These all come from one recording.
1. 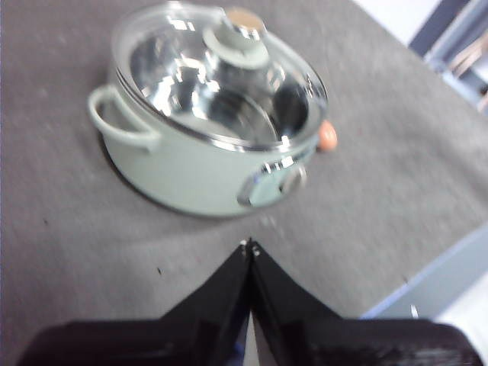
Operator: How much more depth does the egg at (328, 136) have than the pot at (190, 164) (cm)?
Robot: About 23.6 centimeters
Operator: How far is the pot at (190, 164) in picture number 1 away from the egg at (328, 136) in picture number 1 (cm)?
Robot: About 30.4 centimeters
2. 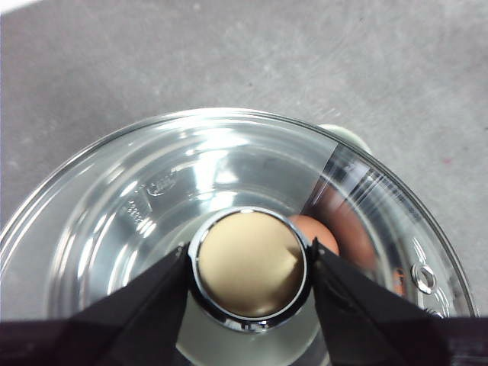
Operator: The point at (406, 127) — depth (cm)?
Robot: About 46.9 centimeters
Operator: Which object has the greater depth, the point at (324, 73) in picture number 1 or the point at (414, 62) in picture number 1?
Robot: The point at (414, 62) in picture number 1
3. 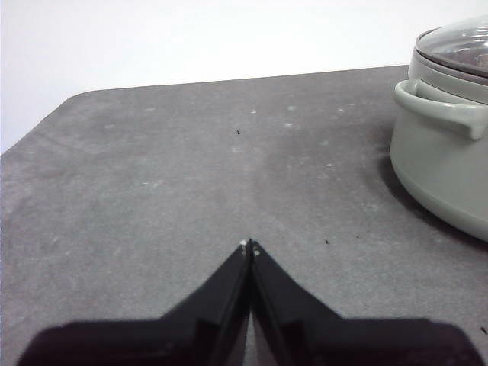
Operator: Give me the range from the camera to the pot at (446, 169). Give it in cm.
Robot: About 26.7 centimeters
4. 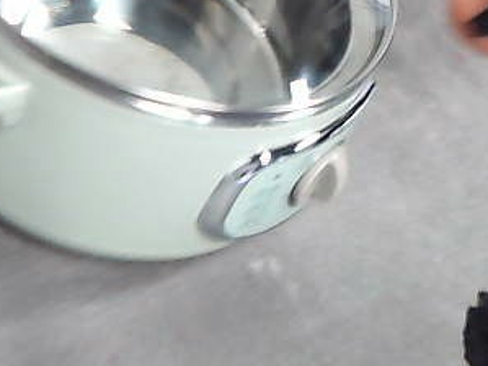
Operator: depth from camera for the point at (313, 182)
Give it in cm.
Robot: About 37.7 centimeters
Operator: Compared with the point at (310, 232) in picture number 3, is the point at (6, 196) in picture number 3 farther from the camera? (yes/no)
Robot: Yes
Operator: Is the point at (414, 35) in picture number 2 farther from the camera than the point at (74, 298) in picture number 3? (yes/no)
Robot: Yes
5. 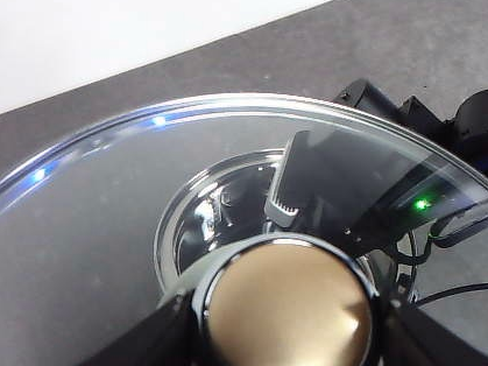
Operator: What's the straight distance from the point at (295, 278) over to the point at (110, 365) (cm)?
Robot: About 4.3 centimeters
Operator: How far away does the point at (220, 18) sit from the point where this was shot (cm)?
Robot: About 90.8 centimeters
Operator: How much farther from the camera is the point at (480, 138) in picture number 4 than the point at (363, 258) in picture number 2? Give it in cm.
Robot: 35.6 centimeters
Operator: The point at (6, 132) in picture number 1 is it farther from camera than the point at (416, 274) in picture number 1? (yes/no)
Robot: No
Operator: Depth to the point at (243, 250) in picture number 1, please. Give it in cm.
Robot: About 12.1 centimeters
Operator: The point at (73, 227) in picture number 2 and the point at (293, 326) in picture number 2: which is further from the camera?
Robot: The point at (73, 227) in picture number 2
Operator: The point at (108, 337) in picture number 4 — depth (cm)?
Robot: About 37.9 centimeters
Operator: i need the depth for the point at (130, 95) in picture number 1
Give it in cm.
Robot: About 31.0 centimeters
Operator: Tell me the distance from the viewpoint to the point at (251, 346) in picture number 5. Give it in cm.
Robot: About 11.0 centimeters
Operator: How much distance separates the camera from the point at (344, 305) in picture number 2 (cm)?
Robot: About 9.1 centimeters
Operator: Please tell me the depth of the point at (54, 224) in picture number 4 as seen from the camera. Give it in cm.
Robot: About 35.8 centimeters
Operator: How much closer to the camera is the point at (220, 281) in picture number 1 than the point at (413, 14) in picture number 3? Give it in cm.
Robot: 61.2 centimeters
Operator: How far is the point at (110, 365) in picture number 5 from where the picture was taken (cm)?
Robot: About 9.2 centimeters
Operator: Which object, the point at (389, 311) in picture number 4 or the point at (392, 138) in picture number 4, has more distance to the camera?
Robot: The point at (392, 138) in picture number 4
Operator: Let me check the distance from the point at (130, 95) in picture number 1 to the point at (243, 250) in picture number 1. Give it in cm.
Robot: About 23.8 centimeters
